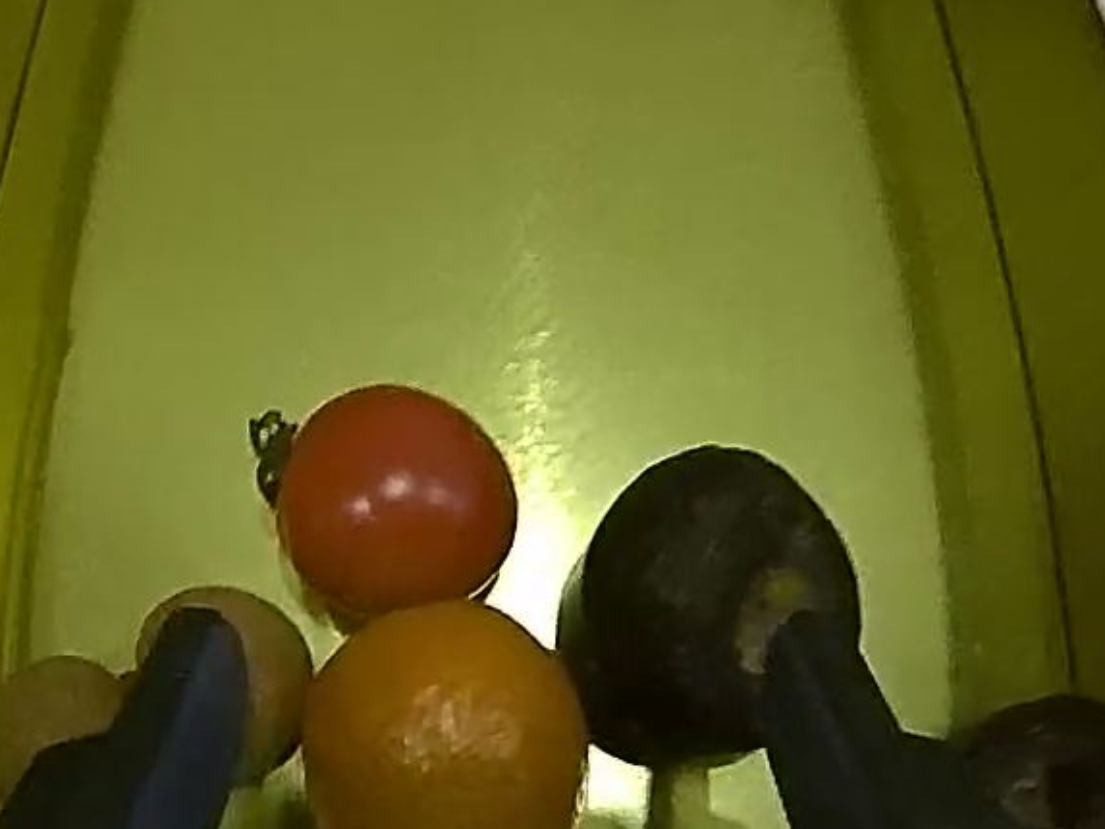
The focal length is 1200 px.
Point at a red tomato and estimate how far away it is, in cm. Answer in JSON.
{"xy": [392, 486], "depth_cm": 14.9}
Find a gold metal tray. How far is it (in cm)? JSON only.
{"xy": [585, 26], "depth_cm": 21.4}
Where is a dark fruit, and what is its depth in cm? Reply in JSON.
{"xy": [712, 548], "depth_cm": 14.4}
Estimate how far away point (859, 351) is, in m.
0.190
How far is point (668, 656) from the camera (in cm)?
14.0
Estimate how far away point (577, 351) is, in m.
0.187
